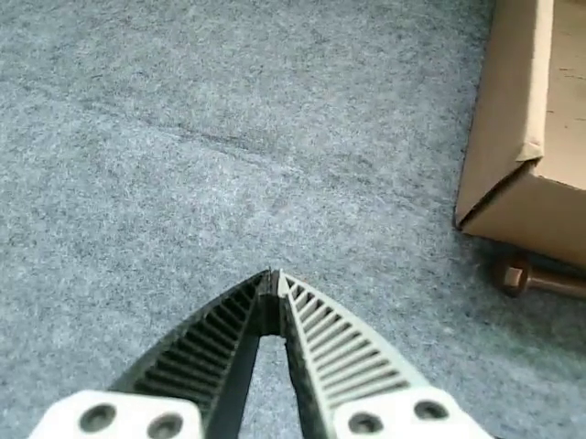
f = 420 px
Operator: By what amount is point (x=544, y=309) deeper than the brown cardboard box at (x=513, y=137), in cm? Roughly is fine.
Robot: 3
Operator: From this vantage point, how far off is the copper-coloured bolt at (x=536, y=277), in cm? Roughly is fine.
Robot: 16
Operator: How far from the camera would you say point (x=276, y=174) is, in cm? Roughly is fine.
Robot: 18
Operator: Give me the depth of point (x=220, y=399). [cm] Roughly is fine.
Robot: 8
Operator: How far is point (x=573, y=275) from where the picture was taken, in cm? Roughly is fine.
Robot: 16
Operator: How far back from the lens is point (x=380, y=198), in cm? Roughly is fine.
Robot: 18
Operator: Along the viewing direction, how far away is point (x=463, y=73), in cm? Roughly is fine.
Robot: 20
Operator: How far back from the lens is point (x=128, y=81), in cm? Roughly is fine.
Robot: 20
